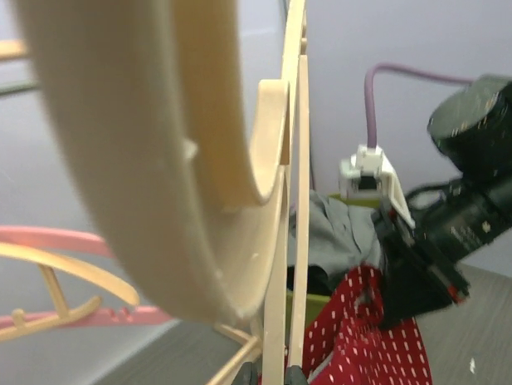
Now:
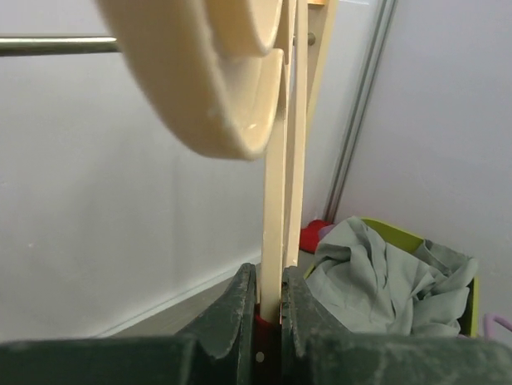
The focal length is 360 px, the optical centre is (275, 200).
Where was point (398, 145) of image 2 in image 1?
[351, 22]
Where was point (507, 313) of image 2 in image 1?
hidden
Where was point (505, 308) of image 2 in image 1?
hidden
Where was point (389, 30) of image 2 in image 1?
out of view
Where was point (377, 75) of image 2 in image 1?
out of view
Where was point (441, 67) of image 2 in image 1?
out of view
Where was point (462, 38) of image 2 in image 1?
out of view
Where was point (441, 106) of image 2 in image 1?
out of view
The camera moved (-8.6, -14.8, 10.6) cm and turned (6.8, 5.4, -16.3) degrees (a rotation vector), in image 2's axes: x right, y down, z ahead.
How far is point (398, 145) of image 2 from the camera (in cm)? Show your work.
In image 1: (351, 22)
Lens distortion: small
Without the rotation = (351, 22) rotated by (-6.8, -5.4, 16.3) degrees = (352, 96)
Shift in y = 96 − 145 = -49 px
Pixels from centre = 96 − 200 = -104 px
Depth = (focal length × move down − pixels from centre × move ahead) / shift = (360 × (-14.8) − (-104) × 10.6) / (-49) = (-5328 − (-1102.4)) / (-49) = -4225.6 / (-49) = 86.2 cm
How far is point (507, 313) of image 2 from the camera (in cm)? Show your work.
In image 1: hidden, so can't triangulate
Depth by eye ≈ 78.8 cm
